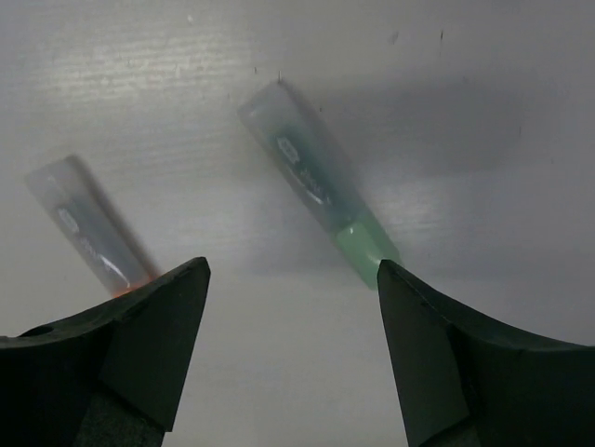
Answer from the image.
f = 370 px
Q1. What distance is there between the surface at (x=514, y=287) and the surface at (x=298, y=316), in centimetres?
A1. 12.5

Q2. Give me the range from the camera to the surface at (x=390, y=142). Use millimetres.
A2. 171

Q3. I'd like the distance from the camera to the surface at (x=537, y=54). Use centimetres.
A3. 15.4

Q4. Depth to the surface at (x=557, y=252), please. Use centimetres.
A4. 19.7

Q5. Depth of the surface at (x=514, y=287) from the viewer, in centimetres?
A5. 20.7

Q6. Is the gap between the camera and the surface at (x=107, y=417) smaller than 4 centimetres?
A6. Nope

